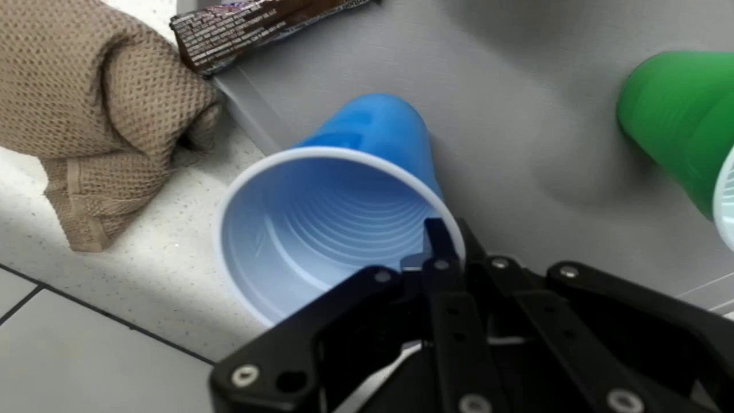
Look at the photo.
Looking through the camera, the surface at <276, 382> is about 8.2 cm away.
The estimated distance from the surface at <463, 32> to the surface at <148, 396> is 36.9 cm.
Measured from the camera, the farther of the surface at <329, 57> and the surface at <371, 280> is the surface at <329, 57>.
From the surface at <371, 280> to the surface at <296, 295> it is 7.7 cm.
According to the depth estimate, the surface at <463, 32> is 25.4 cm from the camera.
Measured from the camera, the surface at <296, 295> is 18.4 cm away.
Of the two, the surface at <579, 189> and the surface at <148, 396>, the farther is the surface at <148, 396>.
